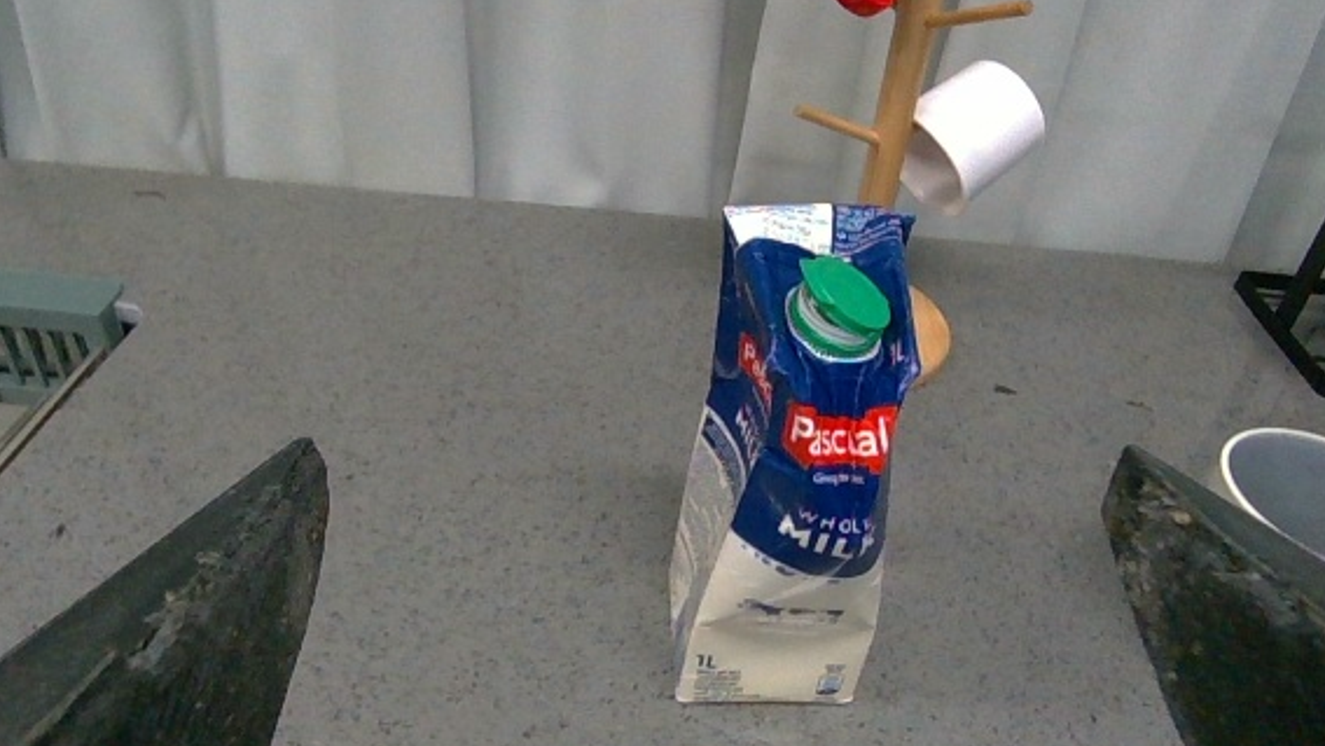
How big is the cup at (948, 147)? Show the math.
Real size ≈ 8.8 cm
Edge pixels: (905, 186), (1022, 81)
Apparent size = √((1022 − 905)² + (186 − 81)²) = 157 px
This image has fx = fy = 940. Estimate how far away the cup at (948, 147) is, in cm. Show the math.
Distance = focal length × real size / apparent size = 940 × 8.8 / 157 = 52.7 cm
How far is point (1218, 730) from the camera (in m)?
0.083
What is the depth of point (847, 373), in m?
0.287
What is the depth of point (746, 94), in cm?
67.8
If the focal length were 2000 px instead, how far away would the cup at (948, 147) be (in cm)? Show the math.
Distance = focal length × real size / apparent size = 2000 × 8.8 / 157 = 112.1 cm
